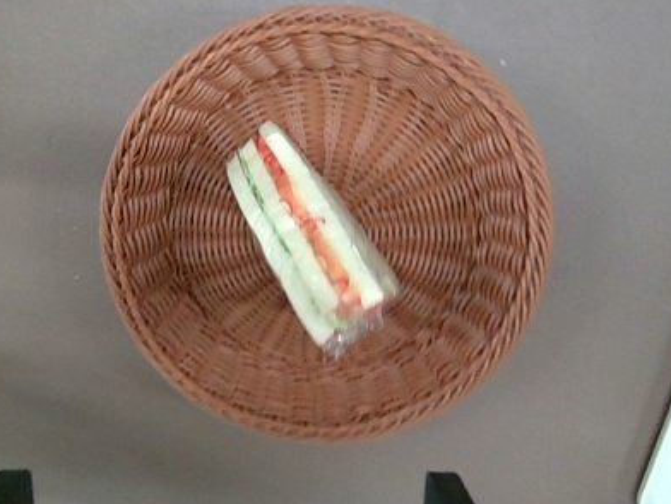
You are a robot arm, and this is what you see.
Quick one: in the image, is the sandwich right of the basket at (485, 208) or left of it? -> left
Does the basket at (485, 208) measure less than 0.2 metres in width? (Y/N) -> N
